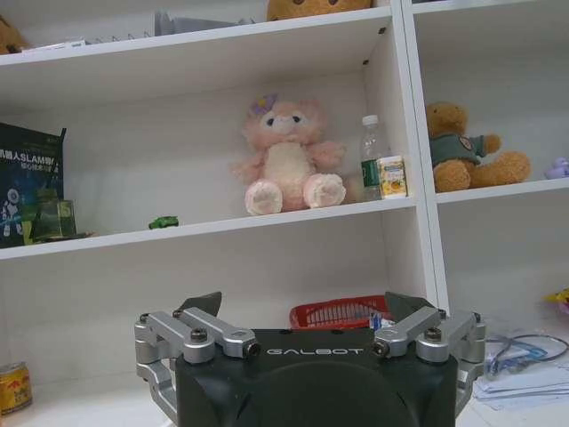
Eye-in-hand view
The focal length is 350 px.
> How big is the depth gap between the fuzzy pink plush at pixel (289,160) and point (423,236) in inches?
3.8
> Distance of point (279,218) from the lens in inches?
24.7
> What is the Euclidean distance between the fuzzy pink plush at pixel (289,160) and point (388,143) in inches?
8.3
